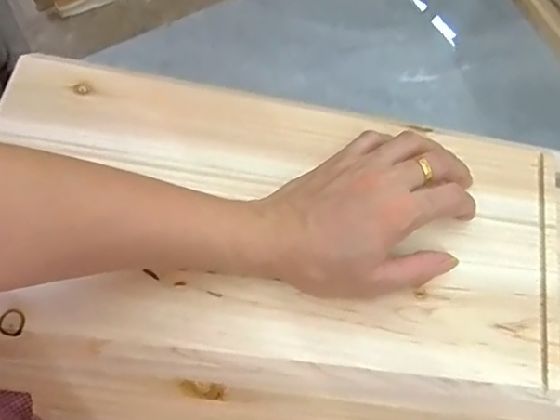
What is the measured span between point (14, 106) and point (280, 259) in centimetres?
25.6

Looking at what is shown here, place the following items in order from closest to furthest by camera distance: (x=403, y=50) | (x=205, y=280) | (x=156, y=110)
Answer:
(x=205, y=280), (x=156, y=110), (x=403, y=50)

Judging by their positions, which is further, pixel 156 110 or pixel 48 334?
pixel 156 110

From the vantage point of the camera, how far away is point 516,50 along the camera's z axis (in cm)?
52.5

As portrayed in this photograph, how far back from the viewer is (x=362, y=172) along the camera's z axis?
0.354 meters

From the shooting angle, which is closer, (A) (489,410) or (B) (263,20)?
(A) (489,410)

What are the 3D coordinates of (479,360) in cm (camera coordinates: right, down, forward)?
(13.0, 9.8, 34.7)

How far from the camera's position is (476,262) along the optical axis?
0.376 meters

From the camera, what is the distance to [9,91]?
0.430 meters

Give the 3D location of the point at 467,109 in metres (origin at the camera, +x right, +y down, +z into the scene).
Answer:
(0.174, -0.093, 0.502)

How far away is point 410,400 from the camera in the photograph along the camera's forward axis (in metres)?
0.351

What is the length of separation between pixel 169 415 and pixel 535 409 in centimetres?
24.6

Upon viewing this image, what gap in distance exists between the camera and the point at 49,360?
363 mm

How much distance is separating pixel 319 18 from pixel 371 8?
2.09 inches

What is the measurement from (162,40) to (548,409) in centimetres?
44.5

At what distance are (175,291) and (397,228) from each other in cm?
15.5

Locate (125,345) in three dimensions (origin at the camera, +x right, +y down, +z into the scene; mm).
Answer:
(-102, 90, 353)

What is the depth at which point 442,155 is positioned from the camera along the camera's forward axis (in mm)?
356

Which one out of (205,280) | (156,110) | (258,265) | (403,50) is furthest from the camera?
(403,50)

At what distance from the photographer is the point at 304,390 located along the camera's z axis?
35.6 cm

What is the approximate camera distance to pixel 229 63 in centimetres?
51.3

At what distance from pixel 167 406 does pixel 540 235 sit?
0.289 metres

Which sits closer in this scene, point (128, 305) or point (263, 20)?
point (128, 305)
